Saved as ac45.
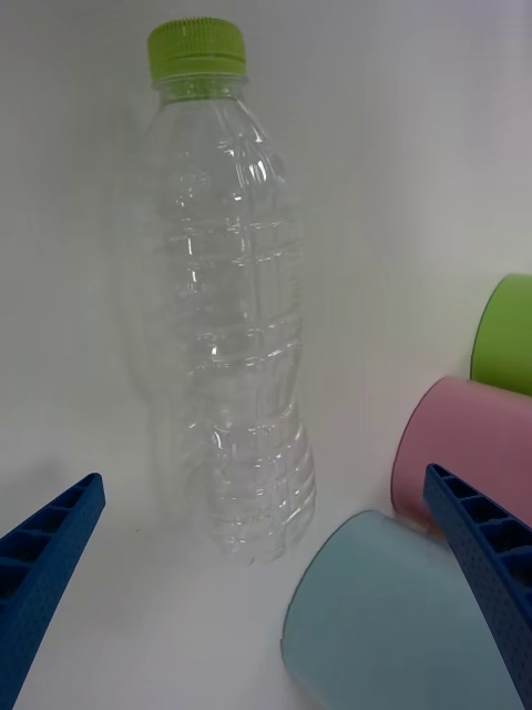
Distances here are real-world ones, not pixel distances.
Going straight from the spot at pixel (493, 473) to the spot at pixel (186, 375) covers 10.4 in.
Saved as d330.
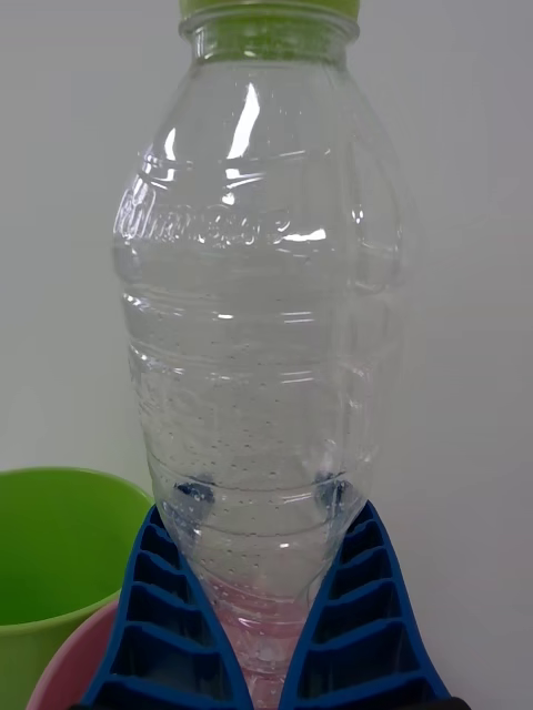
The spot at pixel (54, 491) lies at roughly 14.7 in from the camera.
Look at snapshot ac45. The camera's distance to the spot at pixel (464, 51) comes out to 11.9 in.
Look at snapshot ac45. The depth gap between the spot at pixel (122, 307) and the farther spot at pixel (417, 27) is 3.3 in.
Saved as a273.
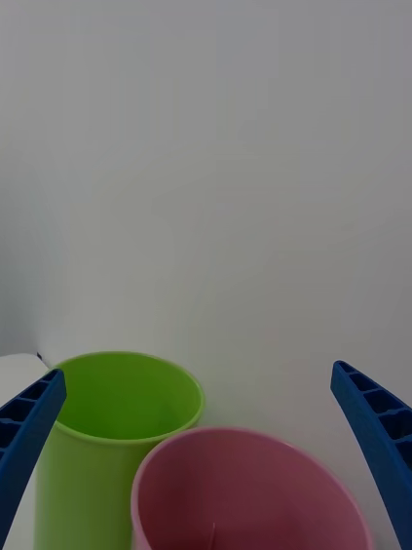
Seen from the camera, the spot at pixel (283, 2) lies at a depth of 14.4 in.
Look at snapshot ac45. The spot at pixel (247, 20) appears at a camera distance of 7.2 in.
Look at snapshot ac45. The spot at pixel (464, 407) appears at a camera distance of 14.9 in.
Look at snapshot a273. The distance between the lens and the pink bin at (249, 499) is 13.7 in.
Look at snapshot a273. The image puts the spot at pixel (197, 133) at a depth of 18.3 in.
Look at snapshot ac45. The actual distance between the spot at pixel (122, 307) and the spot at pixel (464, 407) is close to 12.4 in.
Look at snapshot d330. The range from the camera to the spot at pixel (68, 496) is 14.8 in.
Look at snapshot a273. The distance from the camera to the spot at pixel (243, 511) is 13.8 in.
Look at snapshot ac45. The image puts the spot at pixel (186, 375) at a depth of 8.2 in.
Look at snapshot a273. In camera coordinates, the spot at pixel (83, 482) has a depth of 12.6 in.
